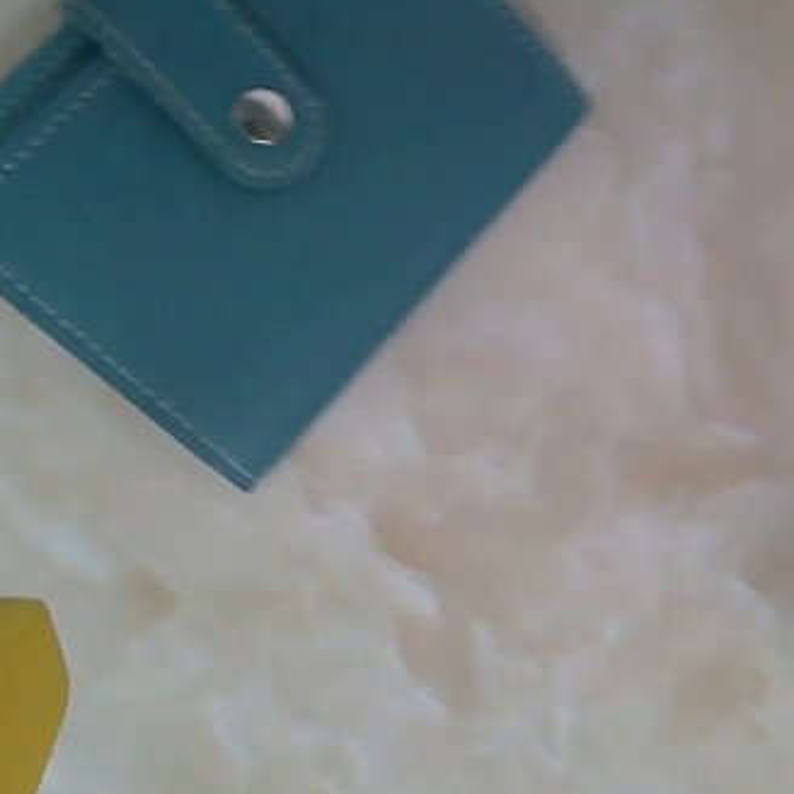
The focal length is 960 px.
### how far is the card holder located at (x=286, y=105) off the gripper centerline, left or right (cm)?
4.4 cm left.

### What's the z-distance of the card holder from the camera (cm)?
17.0 cm.

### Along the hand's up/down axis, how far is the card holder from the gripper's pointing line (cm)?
3.0 cm up.

